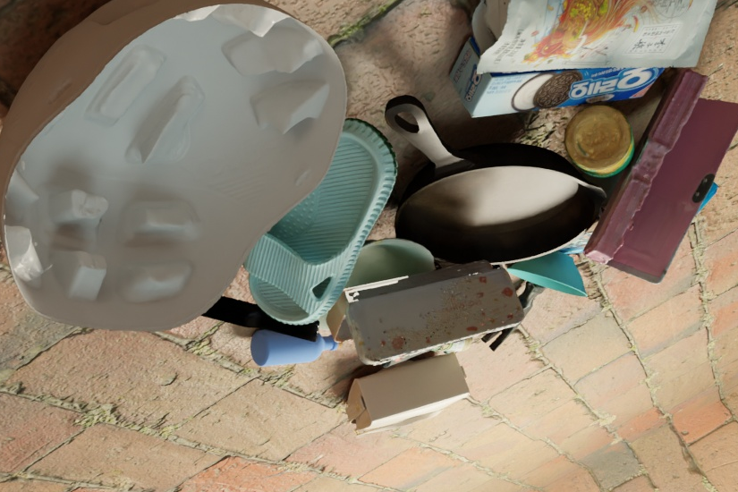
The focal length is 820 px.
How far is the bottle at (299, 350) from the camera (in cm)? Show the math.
Edge pixels: (251, 339), (337, 347)
Actual size: about 11.7 cm
Size in the image = sqrt((337 - 251)^2 + (347 - 339)^2) = 86 px
Distance from the camera = focal length * actual size / size in the image = 820 * 11.7 / 86 = 111.6 cm
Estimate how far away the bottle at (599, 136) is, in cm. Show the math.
Edge pixels: (599, 105), (599, 177)
Actual size: about 8.2 cm
Size in the image = 177 - 105 = 72 px
Distance from the camera = focal length * actual size / size in the image = 820 * 8.2 / 72 = 93.4 cm
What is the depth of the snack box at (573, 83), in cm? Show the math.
Edge pixels: (452, 64), (644, 95)
Actual size: about 19.4 cm
Size in the image = sqrt((644 - 452)^2 + (95 - 64)^2) = 194 px
Distance from the camera = focal length * actual size / size in the image = 820 * 19.4 / 194 = 82.0 cm
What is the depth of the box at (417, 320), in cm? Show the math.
Edge pixels: (333, 335), (517, 294)
Actual size: about 22.5 cm
Size in the image = sqrt((517 - 333)^2 + (335 - 294)^2) = 189 px
Distance from the camera = focal length * actual size / size in the image = 820 * 22.5 / 189 = 97.6 cm
